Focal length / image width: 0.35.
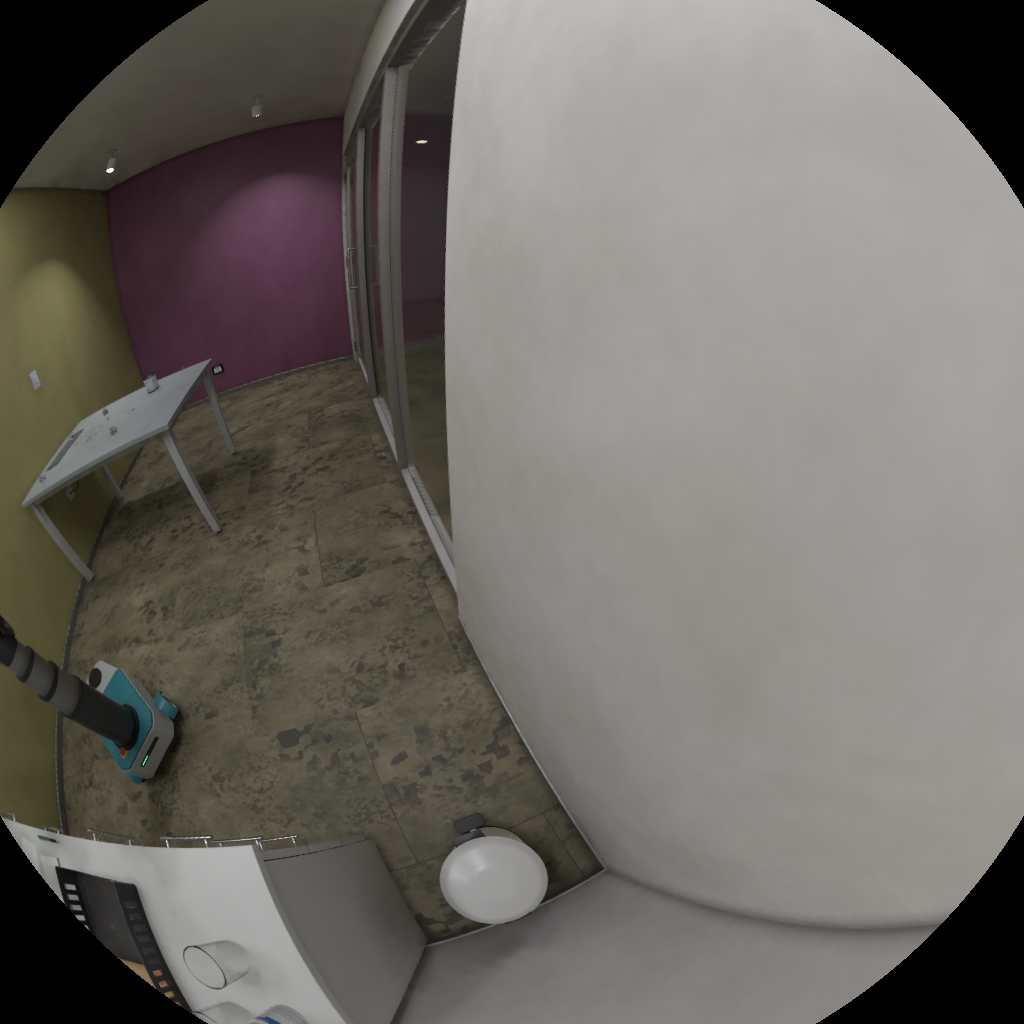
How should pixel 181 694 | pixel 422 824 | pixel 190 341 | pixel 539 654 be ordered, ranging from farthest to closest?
pixel 190 341
pixel 181 694
pixel 422 824
pixel 539 654

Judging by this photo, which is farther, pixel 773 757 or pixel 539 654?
pixel 539 654

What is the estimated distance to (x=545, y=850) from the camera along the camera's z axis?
2.588 ft

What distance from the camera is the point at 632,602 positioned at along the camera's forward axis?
14.08 inches

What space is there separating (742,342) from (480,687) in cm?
131.4

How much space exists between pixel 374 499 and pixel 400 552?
0.424 meters

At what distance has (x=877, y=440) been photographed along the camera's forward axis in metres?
0.114

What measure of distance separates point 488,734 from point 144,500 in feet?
9.466

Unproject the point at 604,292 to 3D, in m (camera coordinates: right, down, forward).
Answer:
(0.080, -0.189, 0.262)

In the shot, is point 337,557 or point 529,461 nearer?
point 529,461

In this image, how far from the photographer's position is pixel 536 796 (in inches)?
36.73

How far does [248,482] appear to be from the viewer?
190.5cm

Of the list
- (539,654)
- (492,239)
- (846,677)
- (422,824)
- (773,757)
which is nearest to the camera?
(846,677)

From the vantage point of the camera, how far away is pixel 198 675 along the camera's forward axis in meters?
1.021

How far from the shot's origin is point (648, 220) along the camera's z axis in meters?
0.191

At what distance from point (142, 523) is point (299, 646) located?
1.774m

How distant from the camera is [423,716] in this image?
1.113m

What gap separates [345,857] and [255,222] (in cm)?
423.4

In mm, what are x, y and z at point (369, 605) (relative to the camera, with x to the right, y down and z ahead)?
(-610, 400, 1419)

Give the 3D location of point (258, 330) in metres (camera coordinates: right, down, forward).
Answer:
(-2.534, -1.814, 2.637)

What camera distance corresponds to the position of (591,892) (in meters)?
0.584

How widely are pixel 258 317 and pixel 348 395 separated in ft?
4.717

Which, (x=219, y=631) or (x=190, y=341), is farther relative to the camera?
(x=190, y=341)
